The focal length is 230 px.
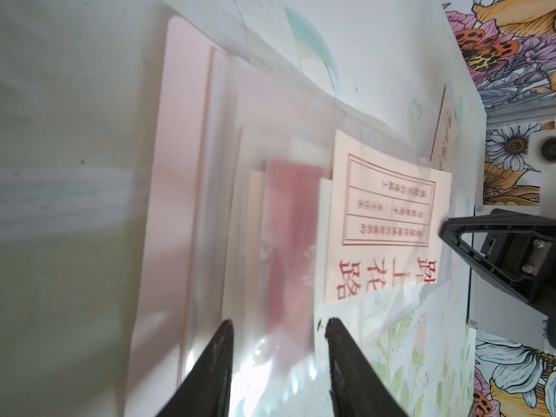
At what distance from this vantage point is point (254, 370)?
11.9 centimetres

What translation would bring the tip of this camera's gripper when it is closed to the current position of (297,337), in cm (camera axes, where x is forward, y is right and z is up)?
(3.5, 0.8, -1.9)

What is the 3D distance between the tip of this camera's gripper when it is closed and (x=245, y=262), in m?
0.03

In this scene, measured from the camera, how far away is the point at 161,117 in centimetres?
8.7

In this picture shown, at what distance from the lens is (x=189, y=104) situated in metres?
0.09

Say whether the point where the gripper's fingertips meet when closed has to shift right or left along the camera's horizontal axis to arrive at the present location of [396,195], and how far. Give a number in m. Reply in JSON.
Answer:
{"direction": "right", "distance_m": 0.095}

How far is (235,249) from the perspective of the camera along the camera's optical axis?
0.11 meters

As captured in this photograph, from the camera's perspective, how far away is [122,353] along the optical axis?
84 mm

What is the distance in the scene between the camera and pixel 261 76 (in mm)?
116

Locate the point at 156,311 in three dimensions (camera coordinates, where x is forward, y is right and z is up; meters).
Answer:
(0.091, -0.046, -0.036)

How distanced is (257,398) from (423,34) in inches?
14.65

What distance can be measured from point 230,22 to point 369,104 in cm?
12.9

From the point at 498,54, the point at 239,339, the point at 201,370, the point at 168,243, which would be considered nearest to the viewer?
the point at 201,370

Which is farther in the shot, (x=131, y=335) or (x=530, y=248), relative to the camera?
(x=530, y=248)

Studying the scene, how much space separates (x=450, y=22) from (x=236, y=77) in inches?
17.48

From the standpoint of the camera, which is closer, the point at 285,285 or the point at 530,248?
the point at 285,285

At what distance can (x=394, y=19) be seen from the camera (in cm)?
21.5

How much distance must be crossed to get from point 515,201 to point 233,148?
802 mm

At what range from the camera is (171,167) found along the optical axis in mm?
91

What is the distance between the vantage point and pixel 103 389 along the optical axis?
8.1 centimetres

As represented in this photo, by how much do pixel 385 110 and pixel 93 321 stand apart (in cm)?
23.6

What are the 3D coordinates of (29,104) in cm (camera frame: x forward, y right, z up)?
(6.6, -6.9, 2.7)

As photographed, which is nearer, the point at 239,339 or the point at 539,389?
the point at 239,339

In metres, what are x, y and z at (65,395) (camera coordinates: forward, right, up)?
(0.075, -0.065, -0.054)

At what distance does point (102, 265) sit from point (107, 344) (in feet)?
0.08

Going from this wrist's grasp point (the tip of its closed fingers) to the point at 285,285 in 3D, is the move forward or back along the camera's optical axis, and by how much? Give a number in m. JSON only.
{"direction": "forward", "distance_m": 0.027}

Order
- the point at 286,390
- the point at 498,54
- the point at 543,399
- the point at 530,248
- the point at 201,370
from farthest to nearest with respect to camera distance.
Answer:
the point at 543,399 > the point at 498,54 > the point at 530,248 > the point at 286,390 > the point at 201,370
